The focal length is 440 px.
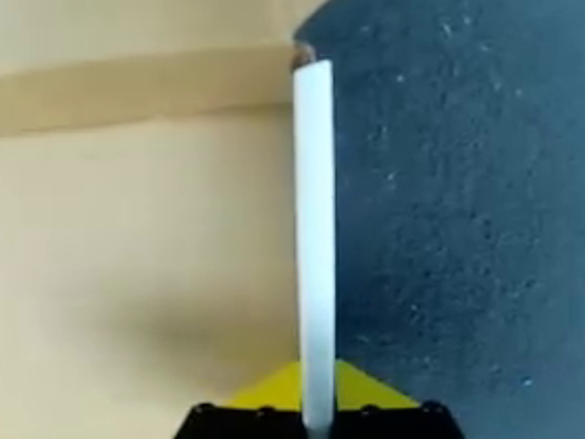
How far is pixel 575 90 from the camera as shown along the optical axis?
99mm

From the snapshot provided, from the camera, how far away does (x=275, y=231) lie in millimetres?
107

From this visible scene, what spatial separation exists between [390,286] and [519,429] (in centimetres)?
7.0

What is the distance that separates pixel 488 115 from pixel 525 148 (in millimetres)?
14

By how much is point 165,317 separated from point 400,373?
6.5cm

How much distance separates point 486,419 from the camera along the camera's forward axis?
11.5 cm

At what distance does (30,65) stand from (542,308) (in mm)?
159

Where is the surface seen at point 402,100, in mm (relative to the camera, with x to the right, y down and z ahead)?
(27, -29, 102)

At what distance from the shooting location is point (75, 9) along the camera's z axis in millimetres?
97

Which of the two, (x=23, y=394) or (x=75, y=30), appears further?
(x=23, y=394)

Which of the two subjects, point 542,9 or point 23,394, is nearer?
point 542,9

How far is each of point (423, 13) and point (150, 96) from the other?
7.2 cm

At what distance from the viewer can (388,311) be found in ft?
0.360

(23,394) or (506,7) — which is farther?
(23,394)

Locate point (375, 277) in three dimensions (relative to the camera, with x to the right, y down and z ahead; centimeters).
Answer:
(2.1, 1.5, 10.8)

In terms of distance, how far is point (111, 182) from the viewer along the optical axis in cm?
10.3

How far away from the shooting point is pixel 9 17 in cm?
9.7

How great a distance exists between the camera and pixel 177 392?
0.115m

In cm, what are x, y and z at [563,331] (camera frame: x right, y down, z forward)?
(8.0, 3.5, 11.0)

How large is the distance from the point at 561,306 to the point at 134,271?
0.392ft

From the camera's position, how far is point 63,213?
0.105m
